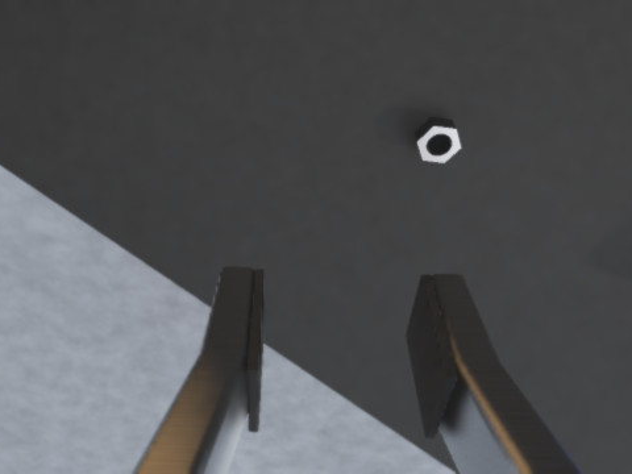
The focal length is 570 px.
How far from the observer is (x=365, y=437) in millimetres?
1713

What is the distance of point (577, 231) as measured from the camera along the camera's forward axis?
0.727ft

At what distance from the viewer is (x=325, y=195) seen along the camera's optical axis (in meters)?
0.21

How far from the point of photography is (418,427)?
0.997 feet

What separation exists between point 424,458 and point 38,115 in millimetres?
1811

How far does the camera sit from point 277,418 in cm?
164.9

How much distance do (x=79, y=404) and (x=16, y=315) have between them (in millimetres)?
382

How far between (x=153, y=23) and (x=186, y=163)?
50mm

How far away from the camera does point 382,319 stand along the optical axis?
0.25 meters

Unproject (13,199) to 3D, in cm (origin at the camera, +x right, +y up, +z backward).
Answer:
(-63.6, 7.9, -115.0)

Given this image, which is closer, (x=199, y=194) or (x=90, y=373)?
(x=199, y=194)

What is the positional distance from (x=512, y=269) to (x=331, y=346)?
0.284 ft

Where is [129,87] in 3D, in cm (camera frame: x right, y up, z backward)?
(-6.1, 4.9, -18.1)

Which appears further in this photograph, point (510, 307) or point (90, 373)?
point (90, 373)

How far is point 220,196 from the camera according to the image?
0.686ft

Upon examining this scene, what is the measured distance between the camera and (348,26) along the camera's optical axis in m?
0.17
